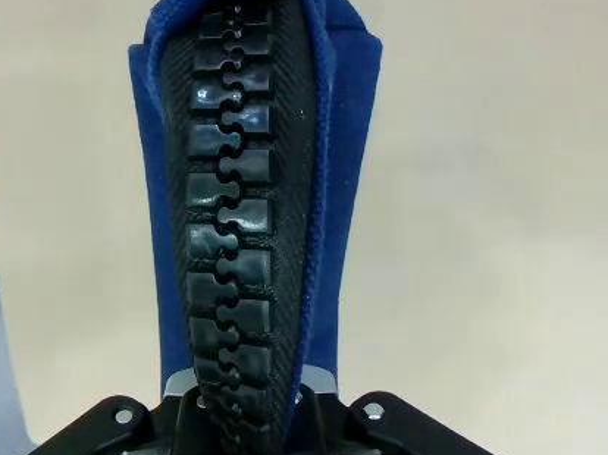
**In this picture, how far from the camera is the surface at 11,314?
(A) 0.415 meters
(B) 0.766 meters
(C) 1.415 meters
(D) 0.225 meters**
A

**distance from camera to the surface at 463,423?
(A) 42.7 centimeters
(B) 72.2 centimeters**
A

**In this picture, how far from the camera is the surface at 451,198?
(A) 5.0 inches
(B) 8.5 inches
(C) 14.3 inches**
C

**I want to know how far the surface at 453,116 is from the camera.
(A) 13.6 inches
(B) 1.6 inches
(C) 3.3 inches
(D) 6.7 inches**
A

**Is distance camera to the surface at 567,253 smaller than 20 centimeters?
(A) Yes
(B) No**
B

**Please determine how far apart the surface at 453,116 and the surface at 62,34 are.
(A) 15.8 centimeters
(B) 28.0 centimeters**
B

